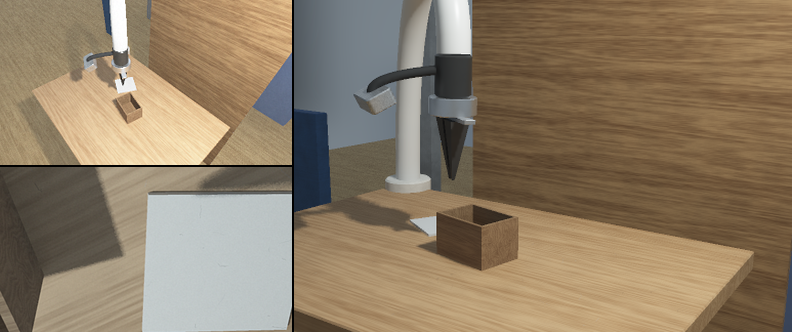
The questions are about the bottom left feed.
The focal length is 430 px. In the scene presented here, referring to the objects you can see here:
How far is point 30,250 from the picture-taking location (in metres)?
0.22

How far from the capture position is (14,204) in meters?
0.22

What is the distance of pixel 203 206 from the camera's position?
0.22 m

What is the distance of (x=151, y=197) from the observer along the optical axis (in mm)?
219

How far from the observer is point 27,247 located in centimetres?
22.0

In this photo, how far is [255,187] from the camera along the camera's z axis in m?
0.23

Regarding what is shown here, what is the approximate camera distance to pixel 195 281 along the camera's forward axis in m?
0.25

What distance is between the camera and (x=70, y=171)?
0.695ft
